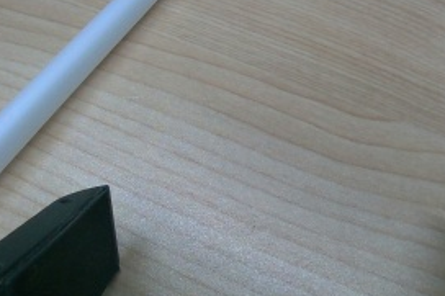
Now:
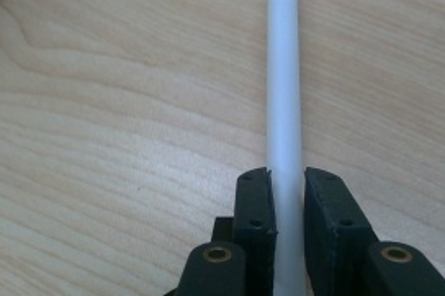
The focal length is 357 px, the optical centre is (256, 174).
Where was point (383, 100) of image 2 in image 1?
[219, 6]
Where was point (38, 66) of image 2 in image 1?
out of view
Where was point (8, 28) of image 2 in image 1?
out of view
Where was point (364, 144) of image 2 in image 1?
[196, 39]
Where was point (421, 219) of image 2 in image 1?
[239, 94]
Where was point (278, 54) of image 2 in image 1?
out of view
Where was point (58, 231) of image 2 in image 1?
out of view
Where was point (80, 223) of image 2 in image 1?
out of view
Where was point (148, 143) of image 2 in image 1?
out of view
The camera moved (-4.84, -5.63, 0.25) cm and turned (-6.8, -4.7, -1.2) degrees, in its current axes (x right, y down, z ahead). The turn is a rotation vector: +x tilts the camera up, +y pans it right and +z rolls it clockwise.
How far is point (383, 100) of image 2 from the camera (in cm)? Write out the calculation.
Same point in image 1: (219, 6)
Lens distortion: small
With the camera's turn undone = (219, 6) rotated by (6.8, 4.7, 1.2) degrees = (251, -49)
Parallax in y = -49 - 100 = -149 px
Pixels from centre = -49 - 174 = -223 px
Depth = (focal length · move down - pixels from centre · move ahead) / parallax = (357 · (-5.63) - (-223) · 0.25) / (-149) = (-2009.91 - (-55.75)) / (-149) = -1954.16 / (-149) = 13.1 cm
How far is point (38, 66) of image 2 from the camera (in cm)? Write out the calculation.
Same point in image 1: out of view, so can't triangulate
Estimated depth ≈ 14.9 cm
